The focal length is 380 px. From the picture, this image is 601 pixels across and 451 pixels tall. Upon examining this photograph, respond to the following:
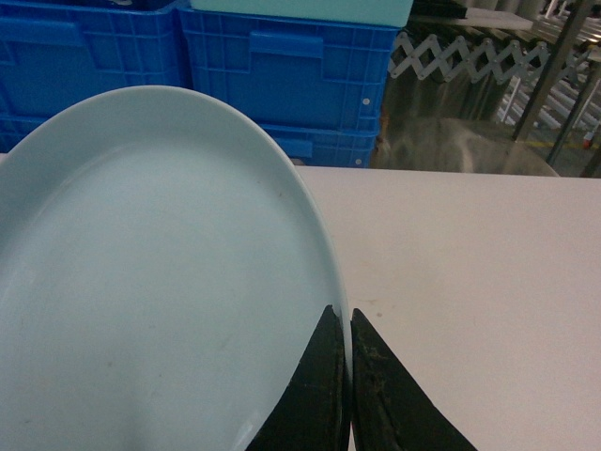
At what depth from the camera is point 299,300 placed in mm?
108

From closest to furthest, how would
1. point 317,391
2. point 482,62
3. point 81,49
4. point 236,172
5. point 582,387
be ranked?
point 317,391 < point 236,172 < point 582,387 < point 81,49 < point 482,62

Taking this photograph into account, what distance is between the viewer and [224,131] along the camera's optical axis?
0.396 ft

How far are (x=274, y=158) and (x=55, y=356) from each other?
106 millimetres

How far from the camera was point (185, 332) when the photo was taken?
0.399 ft

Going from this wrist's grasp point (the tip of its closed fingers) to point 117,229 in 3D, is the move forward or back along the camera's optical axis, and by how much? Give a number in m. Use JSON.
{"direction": "forward", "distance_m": 0.041}

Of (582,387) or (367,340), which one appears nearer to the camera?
(367,340)

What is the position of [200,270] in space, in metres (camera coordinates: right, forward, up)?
(-0.035, 0.126, -0.012)

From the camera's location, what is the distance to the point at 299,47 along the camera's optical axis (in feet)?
1.735

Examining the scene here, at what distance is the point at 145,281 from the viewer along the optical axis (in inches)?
5.22

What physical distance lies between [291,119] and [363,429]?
58.4cm

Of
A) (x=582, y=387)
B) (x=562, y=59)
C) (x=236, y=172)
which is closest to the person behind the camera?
(x=236, y=172)

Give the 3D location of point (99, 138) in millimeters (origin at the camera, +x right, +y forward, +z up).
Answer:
(-78, 142, 36)

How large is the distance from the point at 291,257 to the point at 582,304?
1.527 ft

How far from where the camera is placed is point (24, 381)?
0.130 m

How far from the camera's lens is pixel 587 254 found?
0.511m

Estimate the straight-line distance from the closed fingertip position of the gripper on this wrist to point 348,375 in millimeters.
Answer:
17

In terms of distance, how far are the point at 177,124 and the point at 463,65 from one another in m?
1.598

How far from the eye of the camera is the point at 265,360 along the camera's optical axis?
109mm

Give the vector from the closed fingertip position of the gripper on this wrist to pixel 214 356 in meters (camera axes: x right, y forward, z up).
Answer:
(-0.037, 0.015, -0.015)

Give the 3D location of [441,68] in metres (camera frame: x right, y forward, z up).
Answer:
(0.533, 1.461, 0.649)

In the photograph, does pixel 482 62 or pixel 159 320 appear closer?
pixel 159 320

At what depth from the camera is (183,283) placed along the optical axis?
5.01 inches

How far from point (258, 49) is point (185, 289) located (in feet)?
1.622

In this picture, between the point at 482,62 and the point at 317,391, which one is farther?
the point at 482,62

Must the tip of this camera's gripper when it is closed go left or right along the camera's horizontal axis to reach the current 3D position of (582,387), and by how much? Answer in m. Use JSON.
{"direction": "right", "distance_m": 0.252}

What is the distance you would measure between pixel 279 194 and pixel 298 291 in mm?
31
